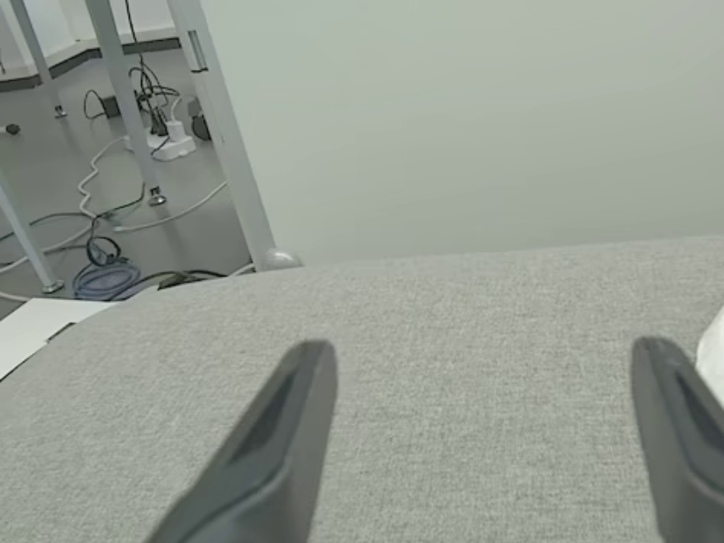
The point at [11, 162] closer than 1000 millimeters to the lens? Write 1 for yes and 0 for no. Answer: 0
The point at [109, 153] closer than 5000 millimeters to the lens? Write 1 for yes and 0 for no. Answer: 1
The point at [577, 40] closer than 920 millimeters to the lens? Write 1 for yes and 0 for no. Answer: 1
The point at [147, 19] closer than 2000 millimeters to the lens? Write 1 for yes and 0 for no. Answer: 0
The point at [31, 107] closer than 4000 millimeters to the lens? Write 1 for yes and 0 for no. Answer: 1
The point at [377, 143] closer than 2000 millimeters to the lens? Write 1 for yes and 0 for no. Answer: 1
